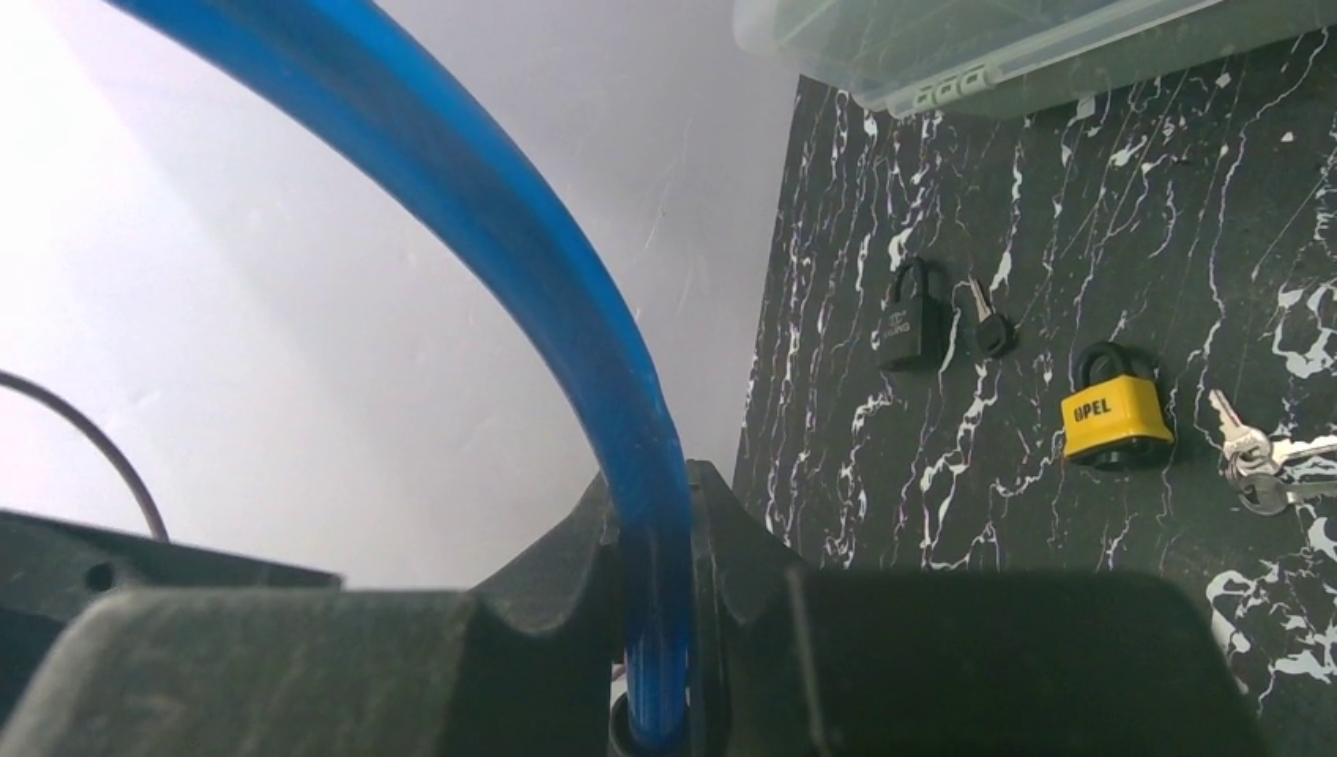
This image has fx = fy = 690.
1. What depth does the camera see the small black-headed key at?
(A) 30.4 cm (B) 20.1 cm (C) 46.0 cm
(C)
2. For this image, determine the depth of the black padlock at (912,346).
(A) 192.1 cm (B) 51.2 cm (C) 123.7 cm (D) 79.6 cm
(B)
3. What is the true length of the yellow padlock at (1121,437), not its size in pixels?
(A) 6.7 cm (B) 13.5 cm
(A)
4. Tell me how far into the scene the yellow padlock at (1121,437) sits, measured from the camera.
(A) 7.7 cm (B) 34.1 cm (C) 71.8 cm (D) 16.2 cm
(B)
